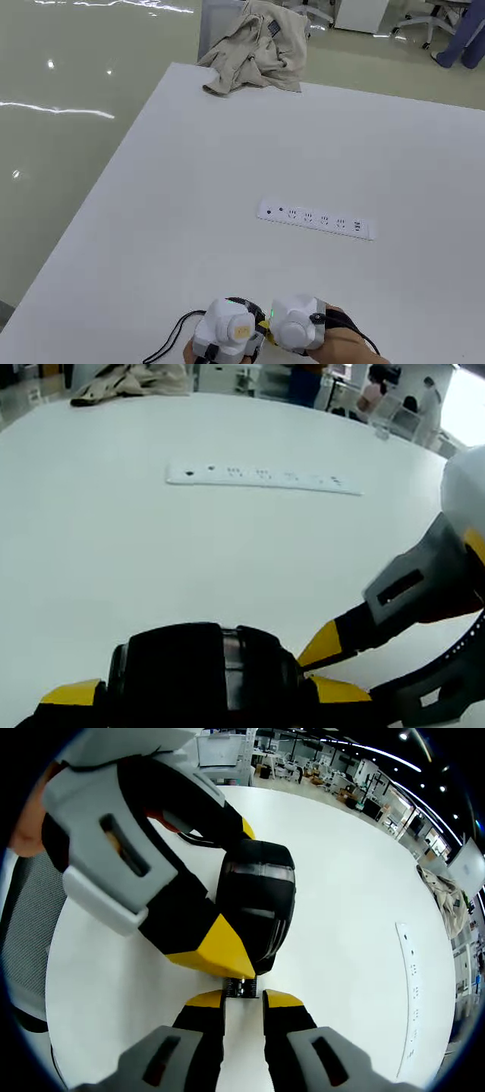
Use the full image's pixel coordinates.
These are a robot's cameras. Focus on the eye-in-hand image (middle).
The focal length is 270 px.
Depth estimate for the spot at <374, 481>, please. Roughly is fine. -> 46 centimeters
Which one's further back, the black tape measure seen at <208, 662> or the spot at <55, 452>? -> the spot at <55, 452>
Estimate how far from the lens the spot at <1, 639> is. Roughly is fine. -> 13 centimeters
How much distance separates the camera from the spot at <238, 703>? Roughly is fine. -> 7 centimeters
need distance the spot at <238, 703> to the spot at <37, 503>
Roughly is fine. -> 31 centimeters
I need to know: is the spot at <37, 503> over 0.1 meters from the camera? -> yes
